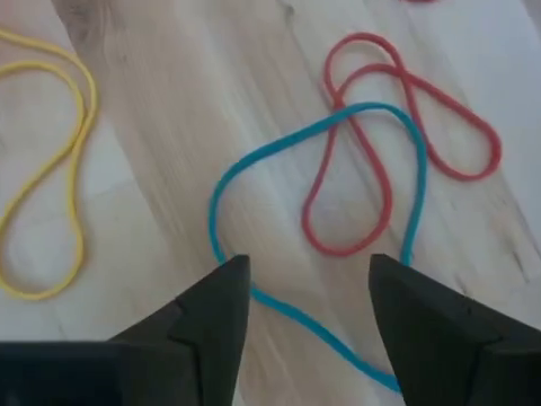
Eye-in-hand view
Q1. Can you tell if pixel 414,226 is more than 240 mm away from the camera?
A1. no

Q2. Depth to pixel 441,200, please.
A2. about 142 mm

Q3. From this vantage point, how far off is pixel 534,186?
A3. about 147 mm

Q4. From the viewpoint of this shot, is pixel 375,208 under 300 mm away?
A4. yes

